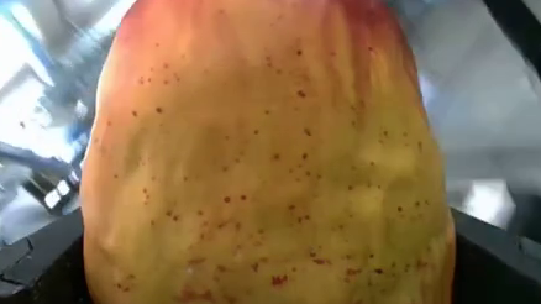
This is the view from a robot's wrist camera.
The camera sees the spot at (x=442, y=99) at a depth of 323 centimeters.
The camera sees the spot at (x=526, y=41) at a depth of 220 centimeters.
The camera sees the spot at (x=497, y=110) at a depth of 258 centimeters.
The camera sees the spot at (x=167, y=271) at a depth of 6 centimeters.
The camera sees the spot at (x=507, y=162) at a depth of 215 centimeters.
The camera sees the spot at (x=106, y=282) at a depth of 7 centimeters.
